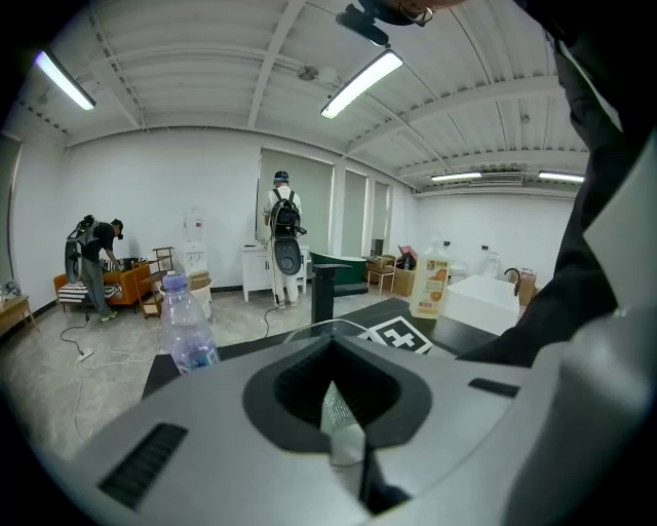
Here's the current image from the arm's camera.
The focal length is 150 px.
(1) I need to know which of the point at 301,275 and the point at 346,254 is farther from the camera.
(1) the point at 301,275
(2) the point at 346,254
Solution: 2
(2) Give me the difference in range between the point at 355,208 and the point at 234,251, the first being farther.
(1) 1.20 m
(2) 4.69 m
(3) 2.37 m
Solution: 1
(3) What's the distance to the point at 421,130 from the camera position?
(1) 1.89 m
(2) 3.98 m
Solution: 1
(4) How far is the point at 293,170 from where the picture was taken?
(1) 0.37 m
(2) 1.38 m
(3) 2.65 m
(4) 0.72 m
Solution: 3
